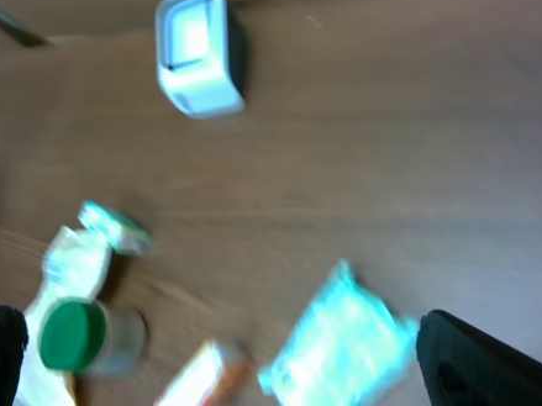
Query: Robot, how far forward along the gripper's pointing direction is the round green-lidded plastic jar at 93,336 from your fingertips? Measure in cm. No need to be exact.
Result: ~20 centimetres
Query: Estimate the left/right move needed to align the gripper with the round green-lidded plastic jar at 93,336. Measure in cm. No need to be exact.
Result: 12 centimetres left
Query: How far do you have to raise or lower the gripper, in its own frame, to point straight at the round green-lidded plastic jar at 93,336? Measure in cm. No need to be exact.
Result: 20 centimetres down
